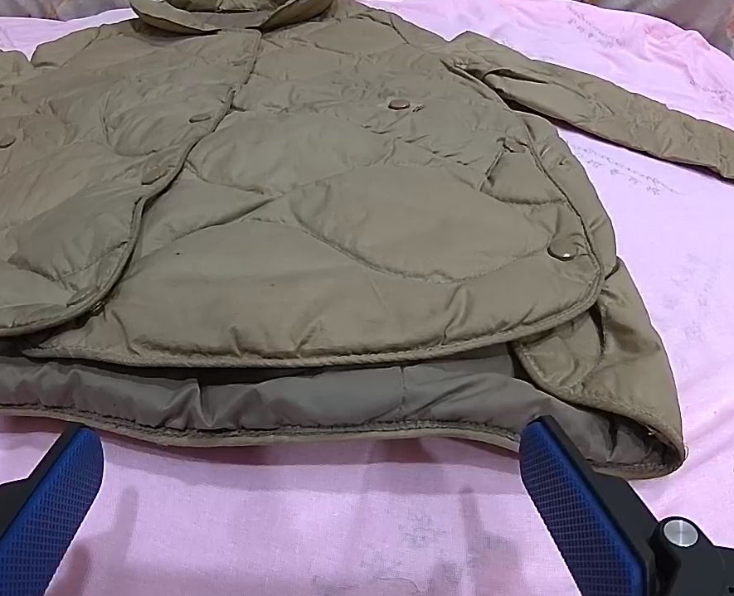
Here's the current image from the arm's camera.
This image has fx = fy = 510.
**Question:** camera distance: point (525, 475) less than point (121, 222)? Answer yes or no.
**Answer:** yes

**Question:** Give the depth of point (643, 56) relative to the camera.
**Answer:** roughly 612 mm

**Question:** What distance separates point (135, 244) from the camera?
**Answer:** roughly 169 mm

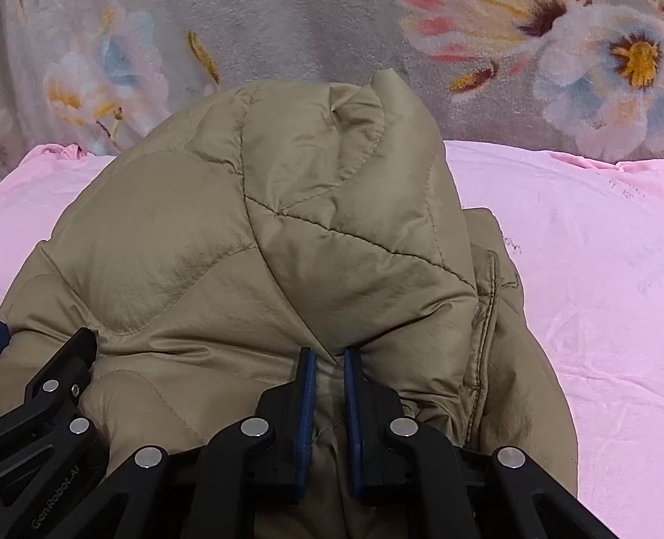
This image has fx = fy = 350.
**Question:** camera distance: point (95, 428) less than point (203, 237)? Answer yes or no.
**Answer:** yes

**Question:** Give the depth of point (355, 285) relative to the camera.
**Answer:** roughly 109 mm

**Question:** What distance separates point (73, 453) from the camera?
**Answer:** roughly 67 mm

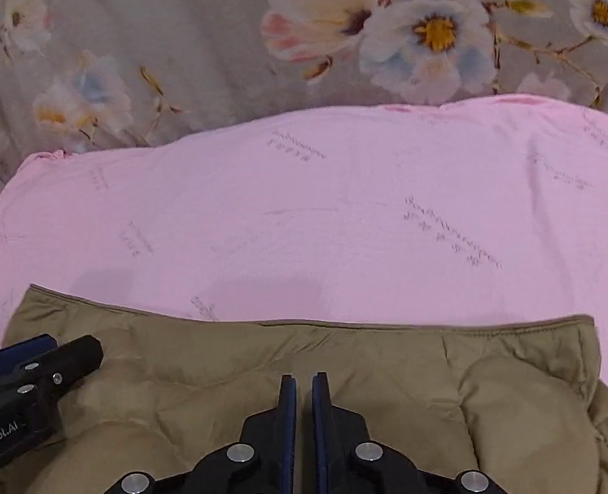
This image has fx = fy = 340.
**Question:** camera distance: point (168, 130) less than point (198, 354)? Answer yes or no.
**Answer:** no

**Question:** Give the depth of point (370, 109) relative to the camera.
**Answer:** roughly 494 mm

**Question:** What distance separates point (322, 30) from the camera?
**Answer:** roughly 427 mm

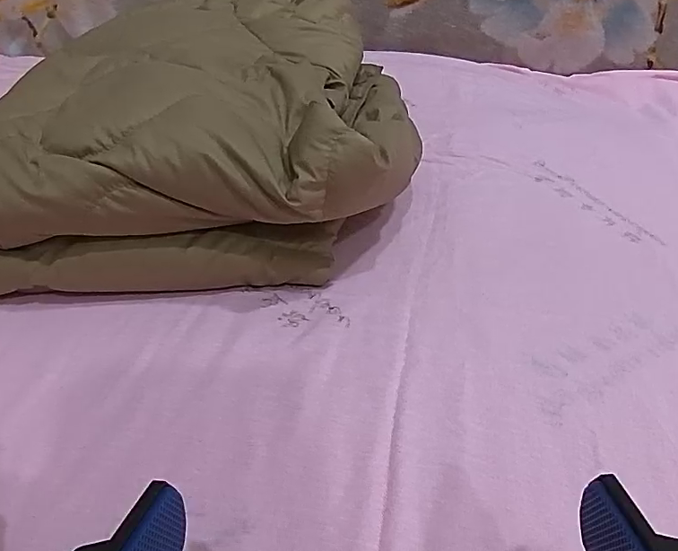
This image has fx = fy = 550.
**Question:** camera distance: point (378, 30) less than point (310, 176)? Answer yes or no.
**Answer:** no

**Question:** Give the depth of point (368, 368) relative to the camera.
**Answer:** roughly 209 mm

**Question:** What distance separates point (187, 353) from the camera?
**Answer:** roughly 216 mm

